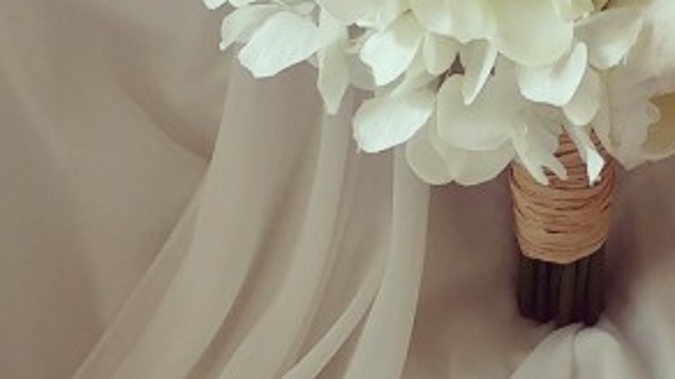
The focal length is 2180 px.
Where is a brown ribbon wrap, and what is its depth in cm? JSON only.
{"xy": [562, 209], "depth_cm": 73.7}
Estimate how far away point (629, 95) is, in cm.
56.4
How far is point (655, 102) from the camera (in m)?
0.581
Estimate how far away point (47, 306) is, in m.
0.754
